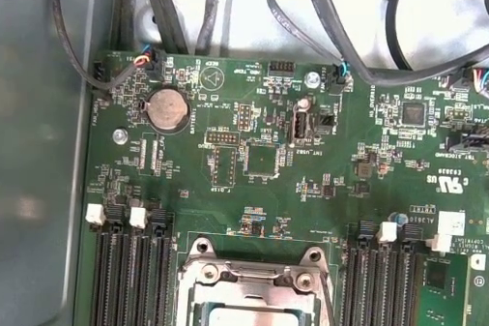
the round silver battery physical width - 21 millimetres
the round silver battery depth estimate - 188 millimetres
